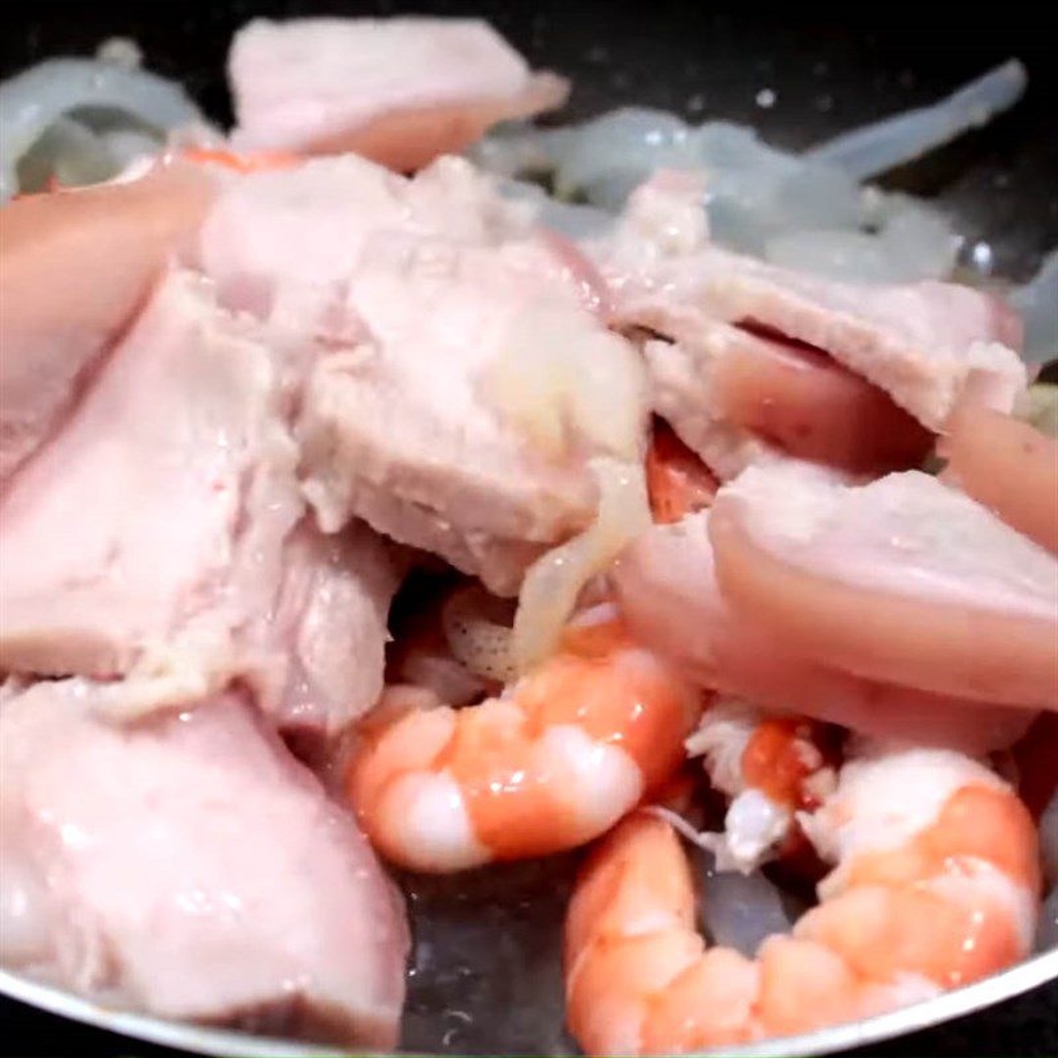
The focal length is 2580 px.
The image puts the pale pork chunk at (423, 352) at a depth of 29.9 cm.
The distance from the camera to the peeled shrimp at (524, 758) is 28.0 cm.
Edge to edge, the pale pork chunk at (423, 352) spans 3.8 cm.
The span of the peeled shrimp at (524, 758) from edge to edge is 1.8 cm.
